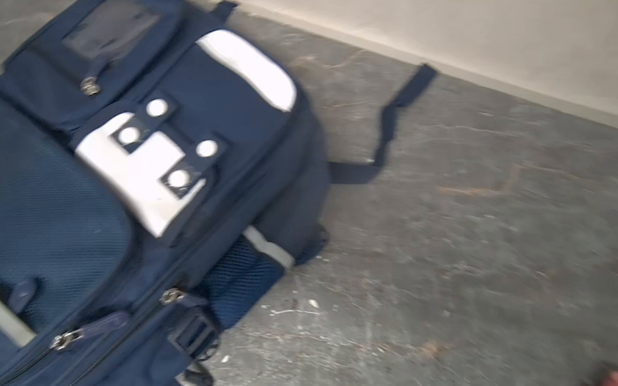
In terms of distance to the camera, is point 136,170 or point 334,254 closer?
point 136,170

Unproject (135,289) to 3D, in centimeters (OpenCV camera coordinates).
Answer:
(-12.4, 6.4, 20.6)

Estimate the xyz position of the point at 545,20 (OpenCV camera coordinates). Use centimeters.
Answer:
(25.9, -18.0, 44.9)

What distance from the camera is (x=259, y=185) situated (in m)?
0.277

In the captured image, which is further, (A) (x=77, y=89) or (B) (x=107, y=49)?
(B) (x=107, y=49)

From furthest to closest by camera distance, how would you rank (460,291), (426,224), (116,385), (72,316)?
(426,224) > (460,291) > (116,385) > (72,316)

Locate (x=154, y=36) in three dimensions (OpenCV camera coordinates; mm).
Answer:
(-146, -138, 295)

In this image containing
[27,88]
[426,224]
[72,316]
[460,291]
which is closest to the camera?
[72,316]

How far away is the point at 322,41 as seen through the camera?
0.485m

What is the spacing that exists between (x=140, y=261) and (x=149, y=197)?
0.048m

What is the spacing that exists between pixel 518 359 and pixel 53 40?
54.2 centimetres

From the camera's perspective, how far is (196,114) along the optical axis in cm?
27.1

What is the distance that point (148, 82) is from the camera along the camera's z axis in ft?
0.901

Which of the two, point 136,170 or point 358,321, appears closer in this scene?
point 136,170

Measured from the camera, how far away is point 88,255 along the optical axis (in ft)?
0.662

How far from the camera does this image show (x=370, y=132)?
1.415 ft

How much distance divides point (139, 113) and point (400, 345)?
0.316 m

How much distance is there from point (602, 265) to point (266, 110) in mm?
393

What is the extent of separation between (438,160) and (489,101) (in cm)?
12.1

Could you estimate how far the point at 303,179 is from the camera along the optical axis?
12.14 inches

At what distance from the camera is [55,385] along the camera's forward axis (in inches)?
6.93

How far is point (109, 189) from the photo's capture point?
22.5 cm

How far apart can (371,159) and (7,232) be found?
36.9 cm
